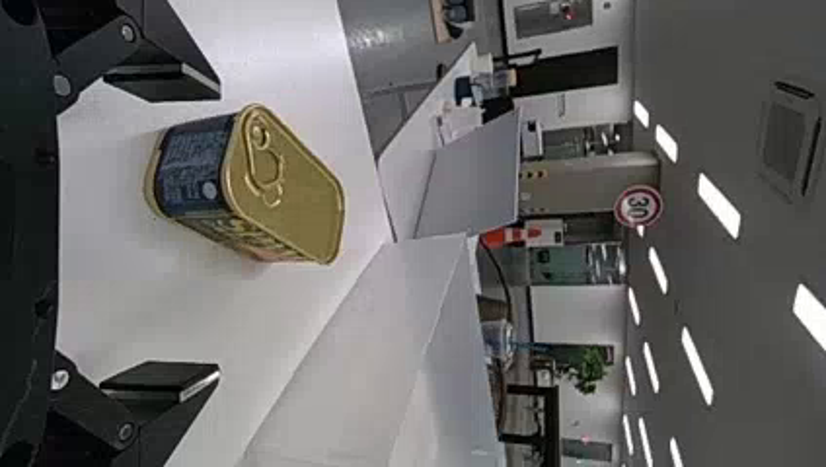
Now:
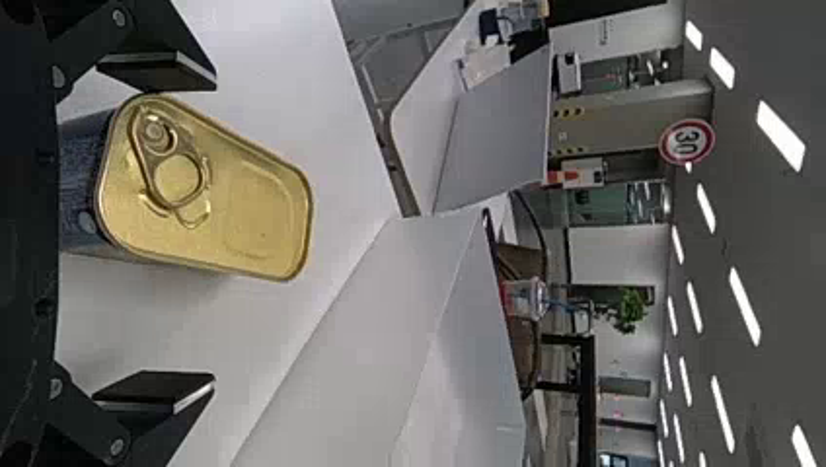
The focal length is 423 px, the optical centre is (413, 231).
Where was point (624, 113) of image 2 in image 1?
[582, 179]
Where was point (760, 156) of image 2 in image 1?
[703, 223]
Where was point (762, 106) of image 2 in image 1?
[702, 177]
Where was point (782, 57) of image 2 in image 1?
[715, 137]
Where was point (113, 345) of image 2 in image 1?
[186, 304]
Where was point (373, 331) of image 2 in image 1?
[378, 327]
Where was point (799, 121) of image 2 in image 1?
[734, 193]
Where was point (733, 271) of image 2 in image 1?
[685, 330]
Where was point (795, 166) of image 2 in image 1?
[733, 233]
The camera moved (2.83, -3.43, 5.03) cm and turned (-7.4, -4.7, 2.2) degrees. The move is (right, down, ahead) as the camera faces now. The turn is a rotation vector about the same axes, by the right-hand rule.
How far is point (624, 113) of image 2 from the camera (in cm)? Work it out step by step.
Same point in image 1: (582, 179)
Lens distortion: small
With the camera's turn undone = (582, 179) rotated by (7.4, 4.7, -2.2) degrees = (626, 112)
Disparity in x = 626 − 624 = 2 px, too small to triangulate
Depth by eye ≈ 686.6 cm
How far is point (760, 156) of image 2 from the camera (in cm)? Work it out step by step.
Same point in image 1: (703, 223)
Lens distortion: small
With the camera's turn undone = (703, 223) rotated by (7.4, 4.7, -2.2) degrees = (760, 153)
Disparity in y = 153 − 156 = -3 px, too small to triangulate
Depth by eye ≈ 472.0 cm
